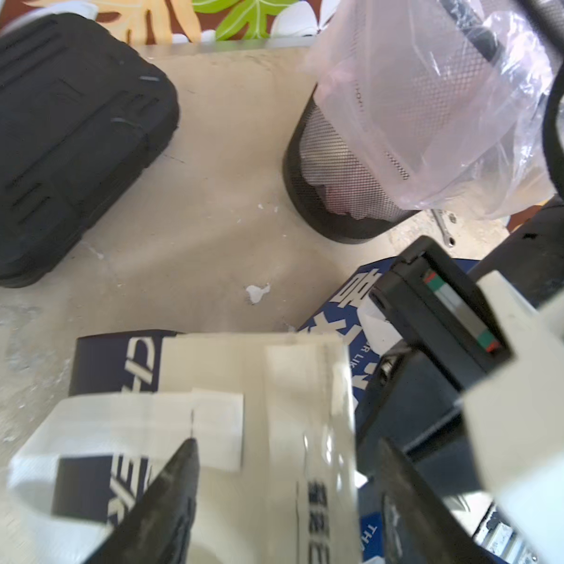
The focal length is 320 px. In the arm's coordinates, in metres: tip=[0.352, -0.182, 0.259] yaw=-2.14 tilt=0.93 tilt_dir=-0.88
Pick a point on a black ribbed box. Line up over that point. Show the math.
Black ribbed box: at (5, 146)
Where the gripper would land: (191, 434)
Error right in the image ≈ -0.174 m
Error up in the image ≈ 0.197 m
Image right, in the arm's axes = (cos(yaw), sin(yaw)) = (cos(-2.14), sin(-2.14)) = (-0.539, -0.842)
Image up, in the arm's axes = (-sin(yaw), cos(yaw)) = (0.842, -0.539)
Move = error right × image right + error up × image up = -0.174 × (-0.539, -0.842) + 0.197 × (0.842, -0.539) = (0.260, 0.040) m
Target = tip + move = (0.352, -0.182) + (0.260, 0.040) = (0.612, -0.142) m
Distance to move = √(0.260² + 0.040²) = 0.263 m
Lined up already (within 0.02 m)? 0.263 ≥ 0.02, so no
